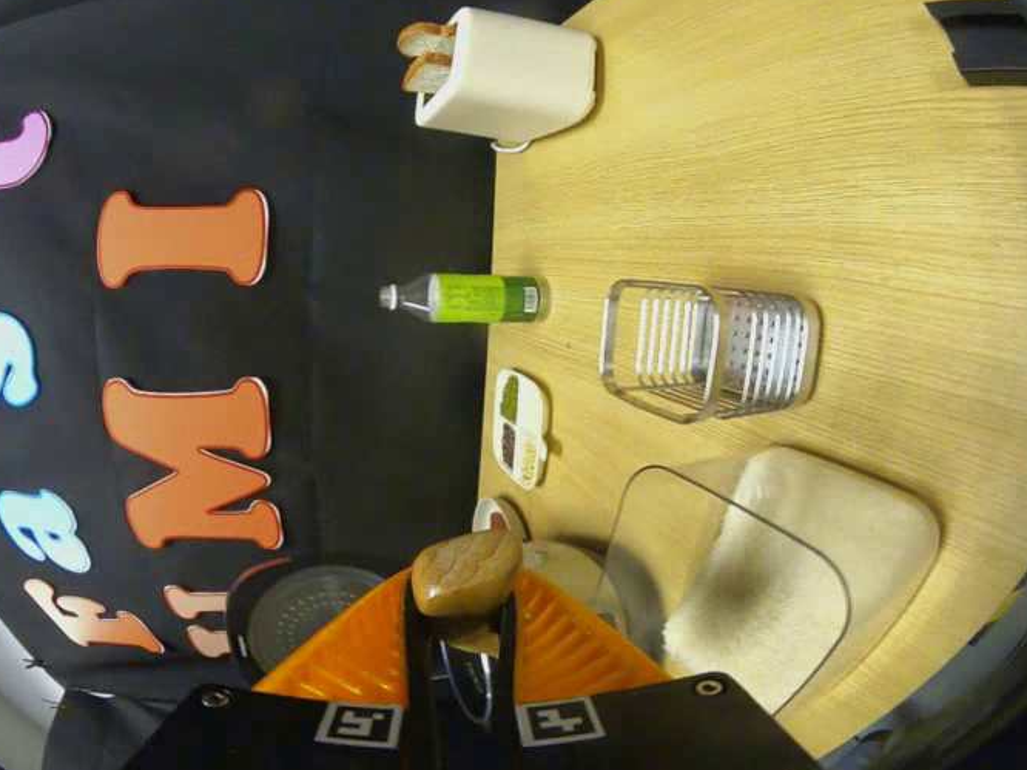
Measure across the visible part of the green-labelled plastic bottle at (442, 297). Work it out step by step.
Real span ≈ 19.5 cm
Opposite edges: (379, 295), (546, 301)
Apparent span = √((546 − 379)² + (301 − 295)²) = 167 px
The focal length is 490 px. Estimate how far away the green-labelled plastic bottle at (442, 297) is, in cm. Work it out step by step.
Distance = focal length × real span ÷ apparent span = 490 × 19.5 ÷ 167 = 57.2 cm
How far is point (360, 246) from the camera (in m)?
0.753
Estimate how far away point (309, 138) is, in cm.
69.2
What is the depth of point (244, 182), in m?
0.682
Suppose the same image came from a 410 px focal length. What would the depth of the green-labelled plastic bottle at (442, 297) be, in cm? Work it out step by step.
Distance = focal length × real span ÷ apparent span = 410 × 19.5 ÷ 167 = 47.9 cm
